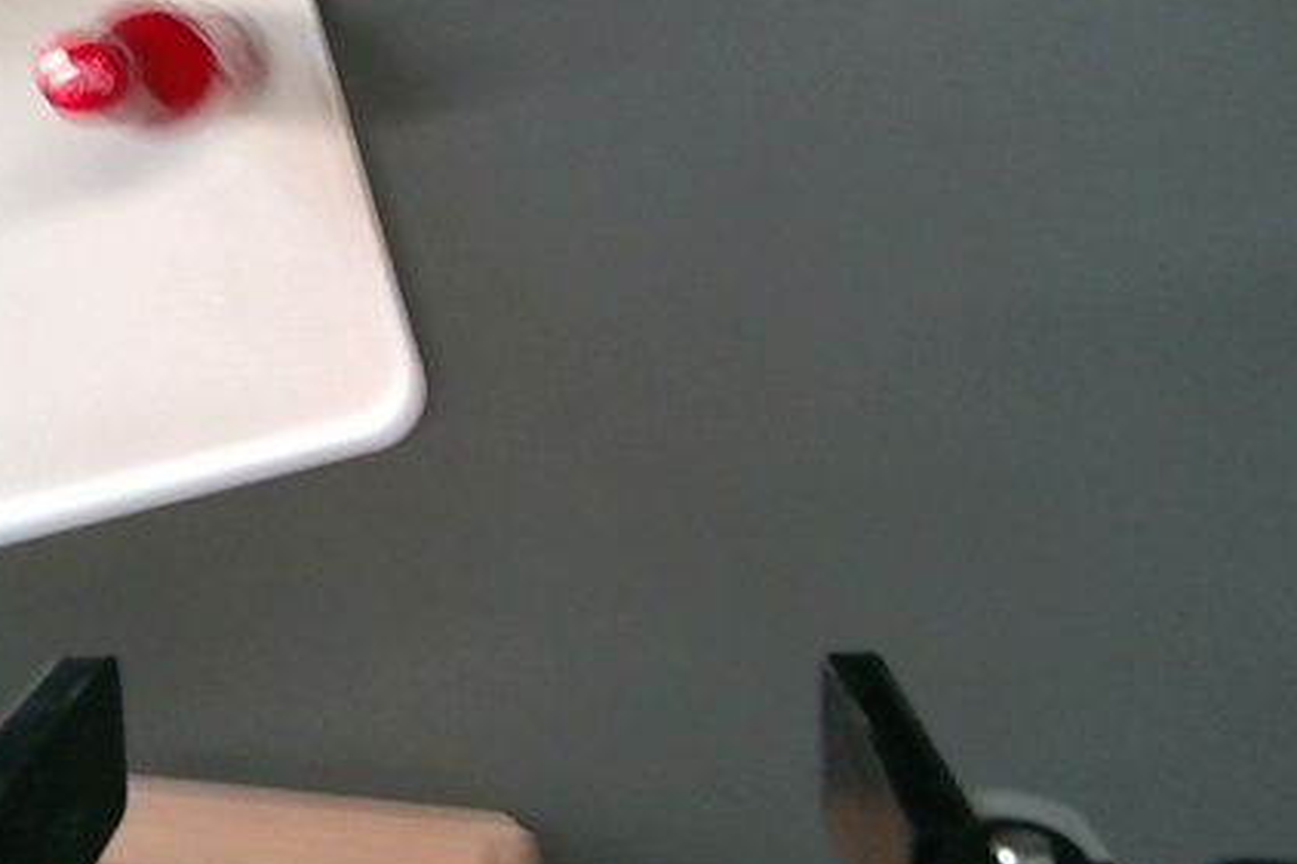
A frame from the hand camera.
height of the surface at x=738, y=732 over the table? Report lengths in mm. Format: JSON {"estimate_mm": 0}
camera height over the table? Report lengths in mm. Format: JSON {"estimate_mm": 580}
